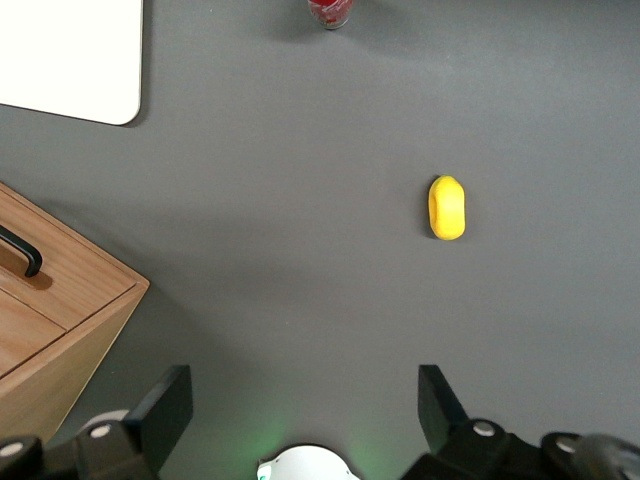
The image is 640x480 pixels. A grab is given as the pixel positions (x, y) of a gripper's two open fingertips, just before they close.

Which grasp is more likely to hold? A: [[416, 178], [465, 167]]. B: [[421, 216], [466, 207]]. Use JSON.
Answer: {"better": "B", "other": "slips"}

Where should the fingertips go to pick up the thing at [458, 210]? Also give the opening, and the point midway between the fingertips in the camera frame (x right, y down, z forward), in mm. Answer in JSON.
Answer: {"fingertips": [[421, 207], [466, 205]], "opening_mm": 61, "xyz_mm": [160, -46, 518]}

